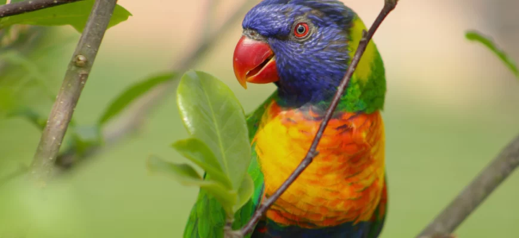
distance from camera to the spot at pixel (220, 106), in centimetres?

approx. 35.1 centimetres

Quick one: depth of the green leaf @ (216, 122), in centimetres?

approx. 34.7 centimetres

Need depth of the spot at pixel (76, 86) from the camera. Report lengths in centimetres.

approx. 33.8 centimetres

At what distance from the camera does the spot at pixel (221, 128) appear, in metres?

approx. 0.346 metres

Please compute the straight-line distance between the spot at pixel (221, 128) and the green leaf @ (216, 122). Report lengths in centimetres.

approx. 0.4 centimetres

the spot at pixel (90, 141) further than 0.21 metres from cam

yes

